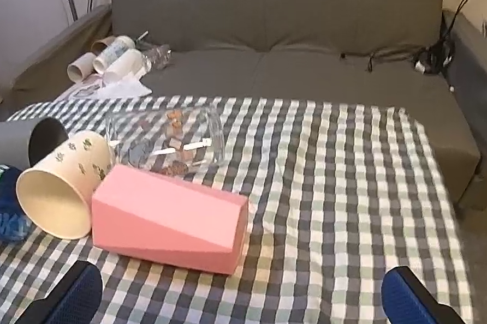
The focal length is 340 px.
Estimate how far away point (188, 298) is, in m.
0.210
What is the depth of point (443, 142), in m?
0.638
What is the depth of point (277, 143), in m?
0.314
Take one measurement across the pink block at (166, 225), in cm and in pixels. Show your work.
True span ≈ 5.5 cm
Edge pixels: (157, 261), (178, 179)
Apparent span = √((178 - 157)² + (261 - 179)²) = 85 px
